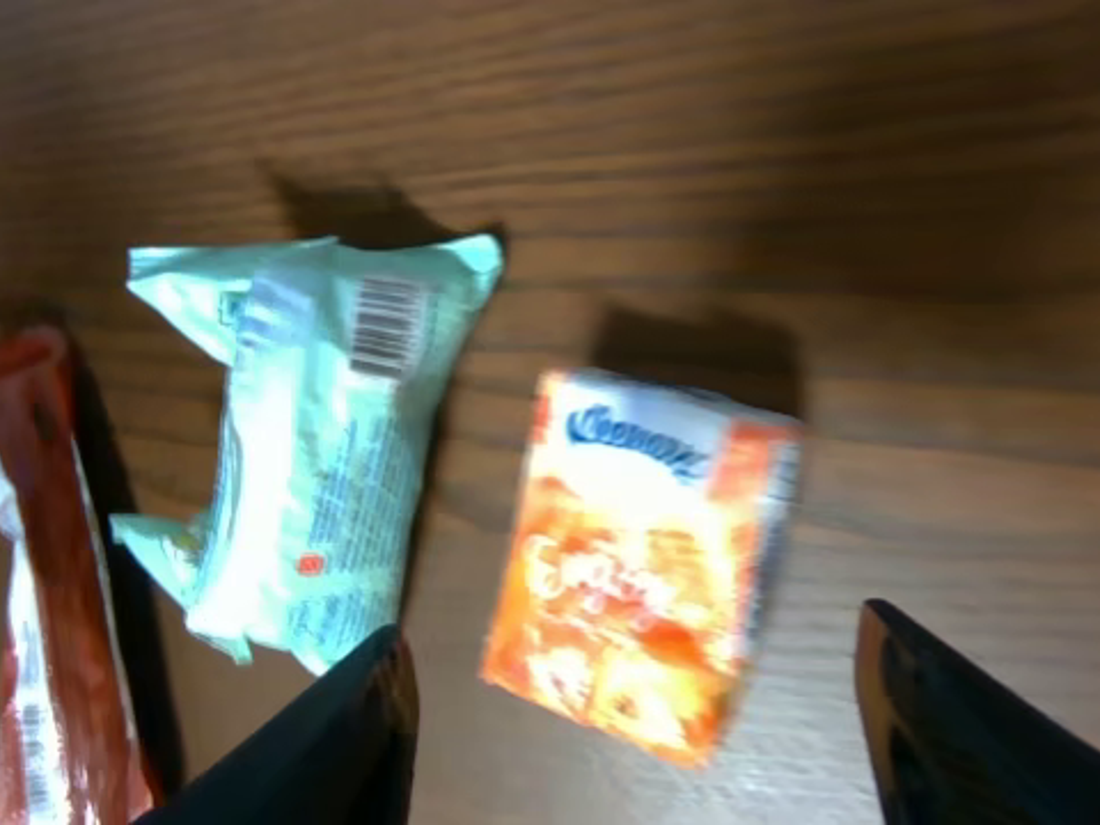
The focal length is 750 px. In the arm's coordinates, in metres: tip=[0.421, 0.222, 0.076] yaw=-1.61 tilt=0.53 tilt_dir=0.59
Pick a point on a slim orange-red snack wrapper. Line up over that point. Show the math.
Slim orange-red snack wrapper: at (658, 468)
Going straight down, the gripper lands at: (703, 586)
Gap right in the image ≈ -0.009 m
Gap up in the image ≈ 0.023 m
Image right, in the arm's axes = (cos(yaw), sin(yaw)) = (cos(-1.61), sin(-1.61)) = (-0.039, -0.999)
Image up, in the arm's axes = (-sin(yaw), cos(yaw)) = (0.999, -0.039)
Move = gap right * image right + gap up * image up = -0.009 * (-0.039, -0.999) + 0.023 * (0.999, -0.039) = (0.023, 0.008) m
Target = tip + move = (0.421, 0.222) + (0.023, 0.008) = (0.444, 0.230) m
Distance to move = sqrt(0.023^2 + 0.008^2) = 0.024 m
Already lined up (within 0.02 m)? 0.024 >= 0.02, so no
